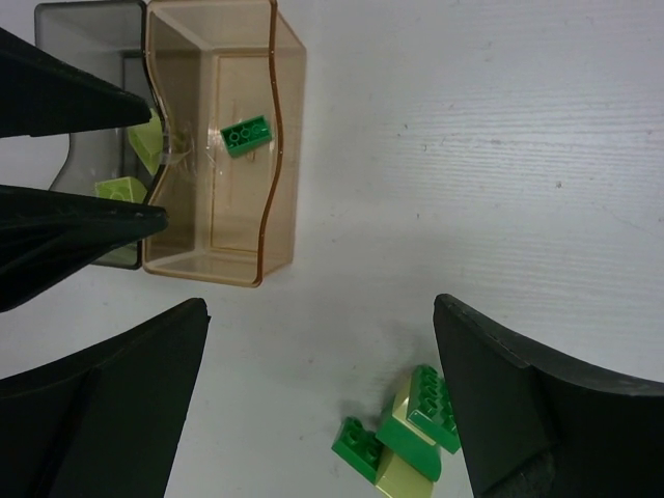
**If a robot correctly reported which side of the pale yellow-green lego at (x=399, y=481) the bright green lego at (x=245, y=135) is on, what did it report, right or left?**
Left

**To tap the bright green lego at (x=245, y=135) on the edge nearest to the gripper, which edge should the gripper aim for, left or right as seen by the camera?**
Right

